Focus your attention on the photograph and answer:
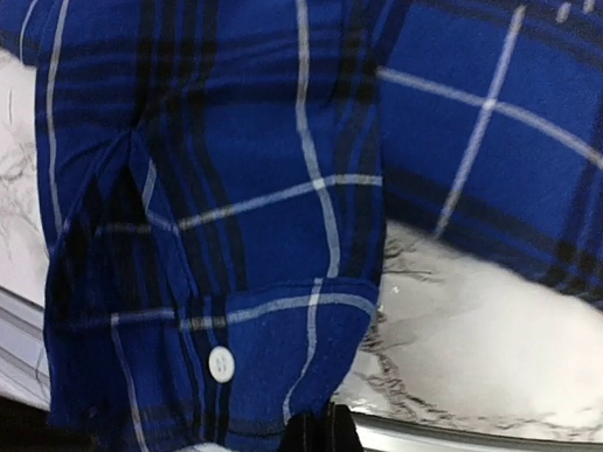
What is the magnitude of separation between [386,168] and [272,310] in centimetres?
6.2

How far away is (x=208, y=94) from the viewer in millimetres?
151

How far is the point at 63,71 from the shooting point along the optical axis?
142mm

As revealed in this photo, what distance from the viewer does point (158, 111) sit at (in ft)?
0.507

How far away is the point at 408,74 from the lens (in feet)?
0.463

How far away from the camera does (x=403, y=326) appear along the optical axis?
15.1 cm

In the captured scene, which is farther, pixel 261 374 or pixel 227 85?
pixel 227 85

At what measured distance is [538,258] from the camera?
0.124 metres

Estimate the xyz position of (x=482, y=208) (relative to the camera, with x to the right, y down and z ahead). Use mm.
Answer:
(62, -6, 128)

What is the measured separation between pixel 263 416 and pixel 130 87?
0.448ft

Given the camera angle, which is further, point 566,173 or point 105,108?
point 105,108

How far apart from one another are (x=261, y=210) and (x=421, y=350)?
3.24 inches

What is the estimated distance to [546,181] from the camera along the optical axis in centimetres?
12.5

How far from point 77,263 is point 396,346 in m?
0.122

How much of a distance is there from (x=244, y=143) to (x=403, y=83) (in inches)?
2.50

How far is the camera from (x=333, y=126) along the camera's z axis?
0.462 ft

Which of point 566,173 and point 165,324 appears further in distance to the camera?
point 165,324

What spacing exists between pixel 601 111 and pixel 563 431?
132mm

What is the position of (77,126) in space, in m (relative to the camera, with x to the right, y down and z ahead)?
(-0.092, -0.041, 0.145)

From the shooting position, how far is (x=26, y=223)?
0.210 m

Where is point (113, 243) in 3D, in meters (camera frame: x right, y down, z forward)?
(-0.069, 0.006, 0.137)

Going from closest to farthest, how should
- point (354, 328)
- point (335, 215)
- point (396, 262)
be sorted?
point (354, 328)
point (335, 215)
point (396, 262)

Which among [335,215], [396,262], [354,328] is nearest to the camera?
[354,328]
